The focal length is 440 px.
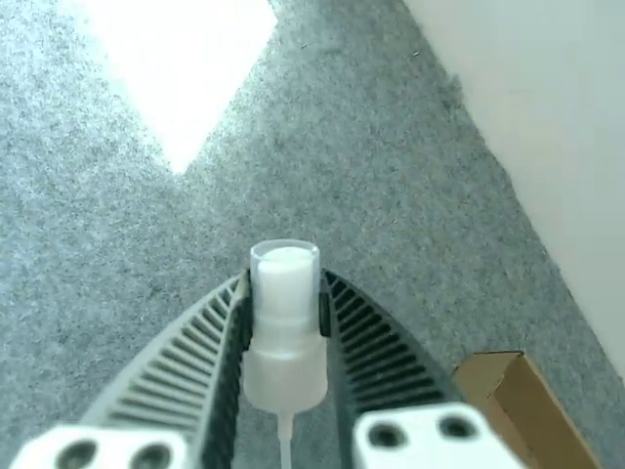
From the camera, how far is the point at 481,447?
0.231 ft

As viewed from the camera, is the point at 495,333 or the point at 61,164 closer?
the point at 61,164

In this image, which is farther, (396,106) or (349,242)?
(396,106)

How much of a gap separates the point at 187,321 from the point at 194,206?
192 millimetres

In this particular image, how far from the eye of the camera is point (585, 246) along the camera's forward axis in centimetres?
41.4

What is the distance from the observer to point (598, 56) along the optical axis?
34.3 centimetres

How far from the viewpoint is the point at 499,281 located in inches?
15.48

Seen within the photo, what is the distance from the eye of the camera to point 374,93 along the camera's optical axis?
0.394 m

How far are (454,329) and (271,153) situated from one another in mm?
200

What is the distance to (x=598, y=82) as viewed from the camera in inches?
13.80

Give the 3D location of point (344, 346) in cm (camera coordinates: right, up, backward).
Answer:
(0.8, -2.5, -10.2)

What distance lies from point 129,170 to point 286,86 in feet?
0.472

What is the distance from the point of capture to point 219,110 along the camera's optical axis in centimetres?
31.9

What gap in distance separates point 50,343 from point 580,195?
1.395 ft

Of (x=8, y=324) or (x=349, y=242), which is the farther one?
(x=349, y=242)

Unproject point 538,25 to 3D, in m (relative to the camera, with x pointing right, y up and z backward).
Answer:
(0.188, 0.175, -0.365)

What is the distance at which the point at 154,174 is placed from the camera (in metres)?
0.284

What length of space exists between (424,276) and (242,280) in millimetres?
255

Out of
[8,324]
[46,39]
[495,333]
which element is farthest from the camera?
[495,333]

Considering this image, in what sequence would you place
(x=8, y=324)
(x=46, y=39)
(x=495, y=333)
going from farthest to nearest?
(x=495, y=333) > (x=46, y=39) > (x=8, y=324)

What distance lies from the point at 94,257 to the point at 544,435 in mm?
338

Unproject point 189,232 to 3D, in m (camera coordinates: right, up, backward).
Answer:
(-0.078, 0.003, -0.283)

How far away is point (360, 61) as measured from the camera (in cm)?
39.8
